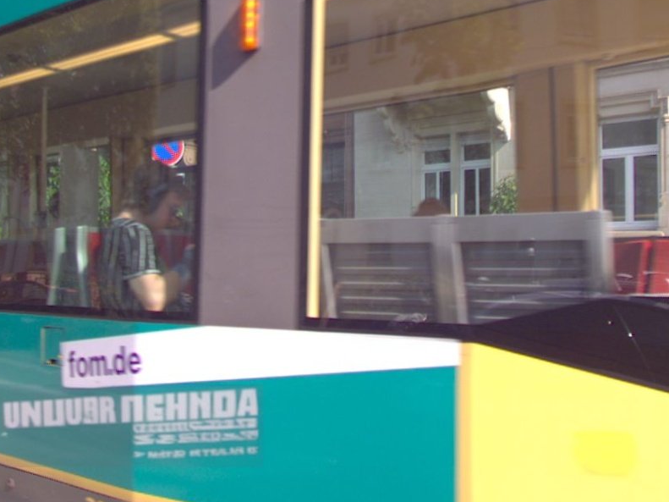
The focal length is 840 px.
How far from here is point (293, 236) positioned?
266 centimetres

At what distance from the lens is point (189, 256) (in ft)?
9.98

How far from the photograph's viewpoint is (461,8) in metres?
2.38

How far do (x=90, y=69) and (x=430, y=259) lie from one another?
1.69 m

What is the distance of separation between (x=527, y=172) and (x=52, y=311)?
203 cm

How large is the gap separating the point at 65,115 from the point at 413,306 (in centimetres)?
180

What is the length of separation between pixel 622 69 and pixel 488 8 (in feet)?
7.97

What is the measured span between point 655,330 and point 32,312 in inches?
110

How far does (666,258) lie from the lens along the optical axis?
226 cm

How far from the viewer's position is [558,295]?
2330 mm

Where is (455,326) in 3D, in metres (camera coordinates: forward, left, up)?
(2.34, -0.33, -0.20)

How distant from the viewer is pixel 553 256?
2336mm

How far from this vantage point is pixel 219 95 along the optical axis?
18.9 ft

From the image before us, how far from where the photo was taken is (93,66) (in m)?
3.22

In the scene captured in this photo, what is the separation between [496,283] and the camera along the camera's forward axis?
2.29 metres

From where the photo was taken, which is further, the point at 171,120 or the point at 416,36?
the point at 171,120

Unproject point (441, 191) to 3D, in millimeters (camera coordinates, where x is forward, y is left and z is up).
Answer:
(2396, -295, 161)

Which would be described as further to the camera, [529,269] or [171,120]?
[171,120]

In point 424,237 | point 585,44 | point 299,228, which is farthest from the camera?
point 585,44

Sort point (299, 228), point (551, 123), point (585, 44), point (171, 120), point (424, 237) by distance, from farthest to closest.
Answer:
point (171, 120) > point (585, 44) > point (299, 228) > point (424, 237) > point (551, 123)

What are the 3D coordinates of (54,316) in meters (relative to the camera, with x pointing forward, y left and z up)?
(3.34, 1.14, -0.26)

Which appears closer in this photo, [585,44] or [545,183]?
[545,183]

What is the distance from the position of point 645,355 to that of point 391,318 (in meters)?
0.70
